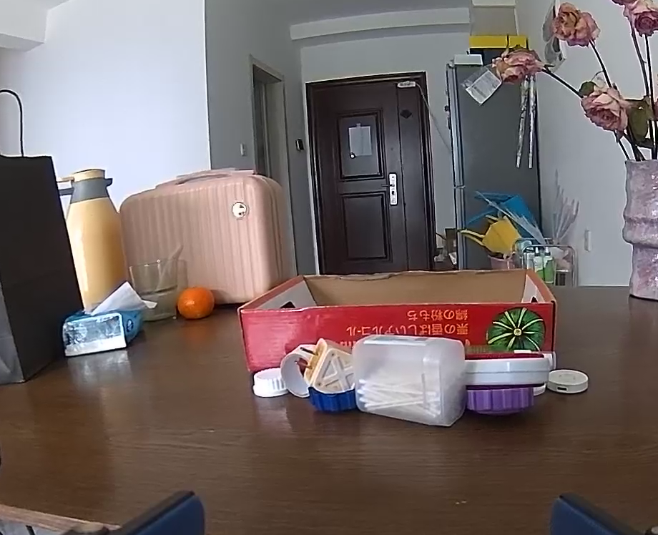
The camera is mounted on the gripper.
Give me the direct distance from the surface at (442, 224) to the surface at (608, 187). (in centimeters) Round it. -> ~335 centimeters
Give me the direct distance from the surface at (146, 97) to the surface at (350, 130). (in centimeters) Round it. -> ~244 centimeters
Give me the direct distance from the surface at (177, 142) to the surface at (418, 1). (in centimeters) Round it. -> ~254 centimeters
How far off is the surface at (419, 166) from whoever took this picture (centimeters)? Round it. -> About 509 centimeters.
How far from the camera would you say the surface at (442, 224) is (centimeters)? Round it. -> Looks like 511 centimeters.
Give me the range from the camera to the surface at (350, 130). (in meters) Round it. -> Estimated at 5.19 meters.
